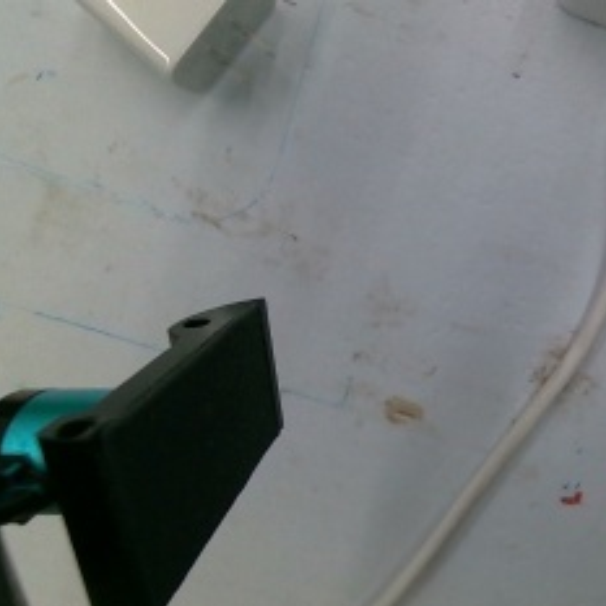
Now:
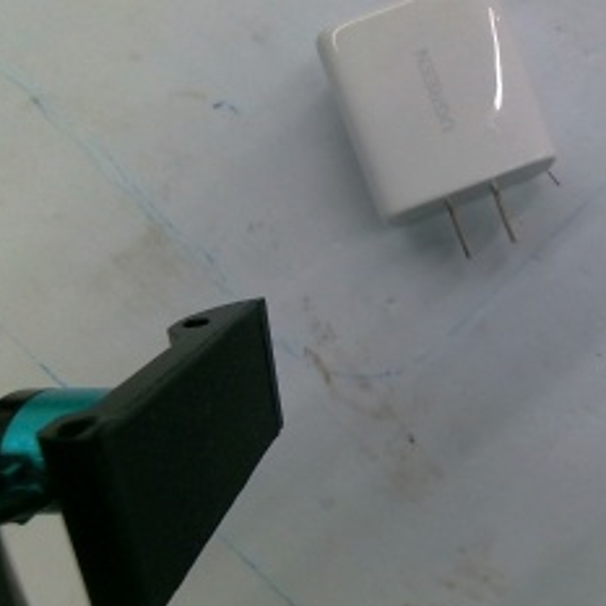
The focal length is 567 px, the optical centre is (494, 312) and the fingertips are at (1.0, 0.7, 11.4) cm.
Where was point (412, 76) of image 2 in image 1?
out of view
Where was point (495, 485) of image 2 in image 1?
[368, 240]
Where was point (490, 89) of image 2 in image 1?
out of view
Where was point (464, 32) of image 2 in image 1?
out of view
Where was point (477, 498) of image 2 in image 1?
[360, 255]
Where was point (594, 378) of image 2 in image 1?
[395, 130]
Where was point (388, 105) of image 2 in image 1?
out of view
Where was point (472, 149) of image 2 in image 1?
out of view
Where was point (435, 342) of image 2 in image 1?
[274, 162]
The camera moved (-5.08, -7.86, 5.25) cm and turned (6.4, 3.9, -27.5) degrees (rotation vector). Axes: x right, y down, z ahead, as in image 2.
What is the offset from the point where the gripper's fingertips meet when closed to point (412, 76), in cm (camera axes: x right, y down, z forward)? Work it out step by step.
Same point in image 1: out of view, so can't triangulate
Depth ≈ 13.5 cm
Right of the camera = (x - centre x) * depth / focal length = (412 - 494) * 13.5 / 567 = -2.0 cm
Down from the camera = (y - centre y) * depth / focal length = (76 - 312) * 13.5 / 567 = -5.6 cm
Offset = (right, down, depth) - fingertips = (-2.0, -5.6, 13.5) - (1.0, 0.7, 11.4) = (-3.0, -6.3, 2.1) cm
Between the fingers? no
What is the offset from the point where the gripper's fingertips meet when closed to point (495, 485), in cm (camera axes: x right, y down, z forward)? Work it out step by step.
Same point in image 1: (368, 240)
Lens distortion: small
Without the rotation = (368, 240) rotated by (-6.4, -3.9, 27.5) degrees = (363, 242)
Disparity in y = 242 - 485 = -243 px
Pixels from centre = 242 - 312 = -70 px
Depth = (focal length * move down - pixels from centre * move ahead) / disparity = (567 * (-7.86) - (-70) * 5.25) / (-243) = (-4456.62 - (-367.5)) / (-243) = -4089.12 / (-243) = 16.8 cm
Right of the camera = (x - centre x) * depth / focal length = (495 - 494) * 16.8 / 567 = 0.0 cm
Down from the camera = (y - centre y) * depth / focal length = (485 - 312) * 16.8 / 567 = 5.1 cm
Offset = (right, down, depth) - fingertips = (0.0, 5.1, 16.8) - (1.0, 0.7, 11.4) = (-1.0, 4.4, 5.4) cm
Between the fingers? no
